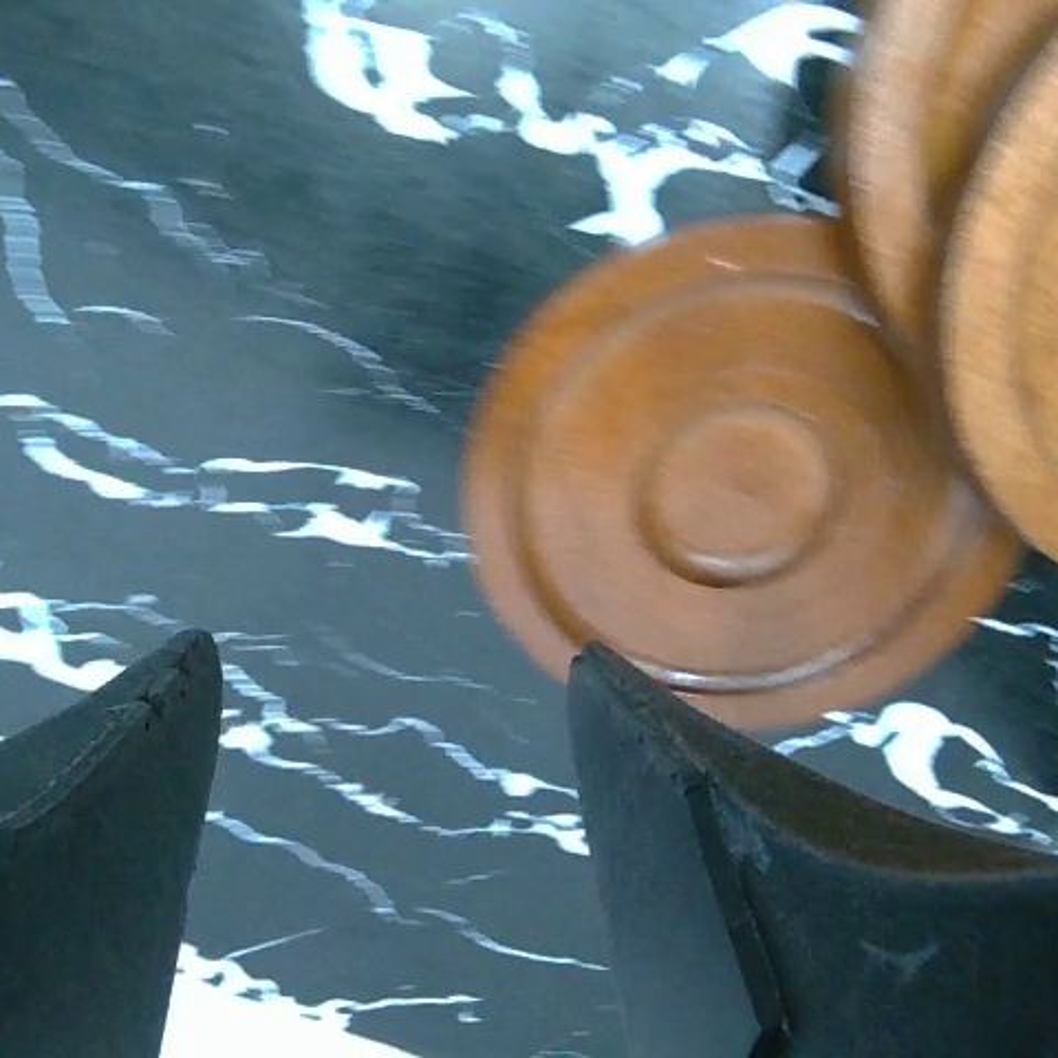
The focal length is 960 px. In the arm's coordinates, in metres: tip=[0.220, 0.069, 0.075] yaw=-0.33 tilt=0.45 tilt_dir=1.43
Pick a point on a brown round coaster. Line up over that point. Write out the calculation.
Brown round coaster: at (730, 519)
Where the gripper would land: (422, 495)
Offset right in the image ~ 0.063 m
Offset up in the image ~ 0.001 m
Image right, in the arm's axes = (cos(yaw), sin(yaw)) = (cos(-0.33), sin(-0.33)) = (0.946, -0.324)
Image up, in the arm's axes = (-sin(yaw), cos(yaw)) = (0.324, 0.946)
Move = offset right * image right + offset up * image up = 0.063 * (0.946, -0.324) + 0.001 * (0.324, 0.946) = (0.060, -0.019) m
Target = tip + move = (0.220, 0.069) + (0.060, -0.019) = (0.280, 0.050) m
Distance to move = sqrt(0.060**2 + (-0.019)**2) = 0.063 m
Lined up already (within 0.02 m)? 0.063 >= 0.02, so no
